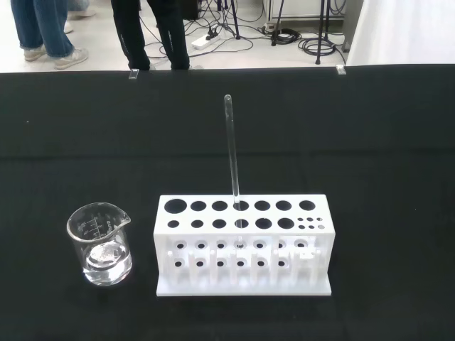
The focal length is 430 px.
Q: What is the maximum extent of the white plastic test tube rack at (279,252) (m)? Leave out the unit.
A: 0.225
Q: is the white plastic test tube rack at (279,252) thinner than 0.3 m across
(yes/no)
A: yes
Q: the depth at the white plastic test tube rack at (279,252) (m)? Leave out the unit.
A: 0.565
